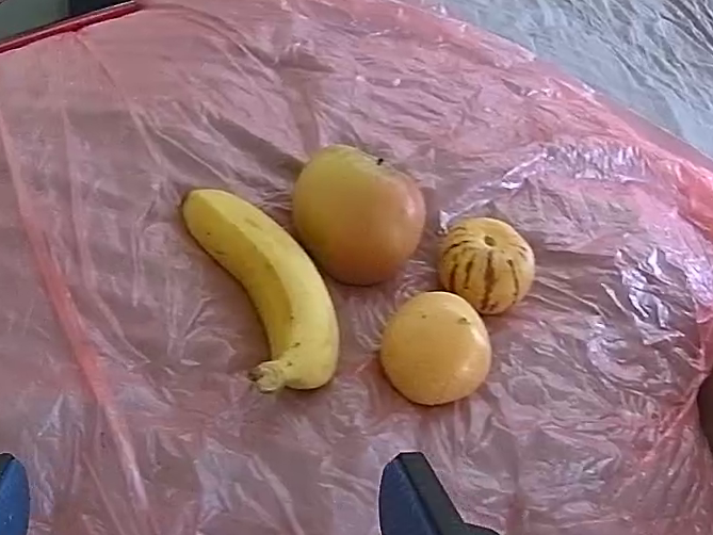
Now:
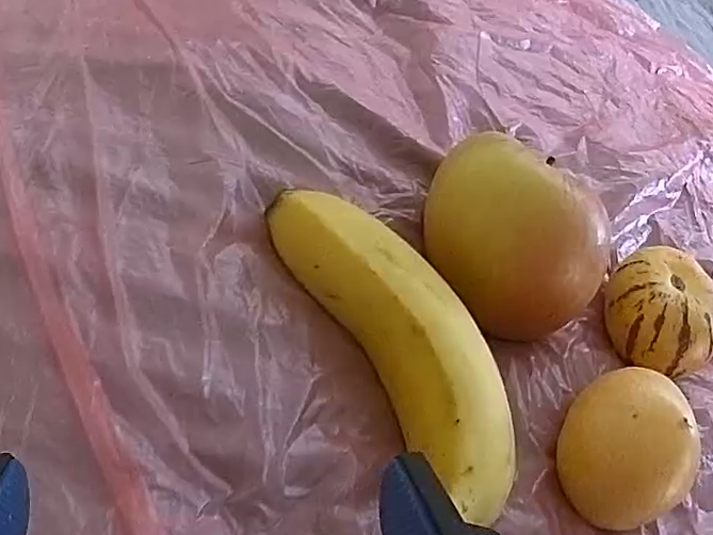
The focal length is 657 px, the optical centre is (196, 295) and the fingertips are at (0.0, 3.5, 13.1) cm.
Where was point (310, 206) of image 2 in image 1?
[206, 198]
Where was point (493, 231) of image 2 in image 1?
[329, 210]
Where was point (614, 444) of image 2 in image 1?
[411, 338]
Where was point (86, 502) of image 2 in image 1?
[62, 361]
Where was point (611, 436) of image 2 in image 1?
[408, 332]
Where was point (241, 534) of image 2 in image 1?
[154, 385]
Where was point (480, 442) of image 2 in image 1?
[306, 329]
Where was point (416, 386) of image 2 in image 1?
[270, 302]
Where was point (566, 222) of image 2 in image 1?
[387, 202]
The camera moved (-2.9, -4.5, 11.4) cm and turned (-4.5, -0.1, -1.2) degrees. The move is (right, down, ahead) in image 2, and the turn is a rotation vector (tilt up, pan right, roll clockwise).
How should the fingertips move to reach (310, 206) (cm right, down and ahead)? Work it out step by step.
Same point in image 1: (206, 198)
Lens distortion: small
With the camera's turn undone = (206, 198) rotated by (4.5, 0.1, 1.2) degrees = (210, 145)
Shift in x = 210 − 310 = -100 px
Pixels from centre = 210 − 196 = 14 px
Depth = (focal length × move right − pixels from centre × move ahead) ÷ shift = (657 × (-2.9) − 14 × 11.4) ÷ (-100) = (-1905.3 − 159.6) ÷ (-100) = -2064.9 ÷ (-100) = 20.6 cm
Right of the camera = (x − centre x) × depth ÷ focal length = (310 − 196) × 20.6 ÷ 657 = 3.6 cm
Down from the camera = (y − centre y) × depth ÷ focal length = (206 − 295) × 20.6 ÷ 657 = -2.8 cm
Offset = (right, down, depth) − fingertips = (3.6, -2.8, 20.6) − (0.0, 3.5, 13.1) = (3.6, -6.3, 7.5) cm
Between the fingers? no
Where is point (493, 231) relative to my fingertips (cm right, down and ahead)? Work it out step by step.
Same point in image 1: (329, 210)
Lens distortion: too large to triangulate
Depth ≈ 19.5 cm
Right of the camera ≈ 9.6 cm
Down from the camera ≈ -2.1 cm
Offset = (right, down, depth) − fingertips = (9.6, -2.1, 19.5) − (0.0, 3.5, 13.1) = (9.6, -5.6, 6.4) cm
Between the fingers? no
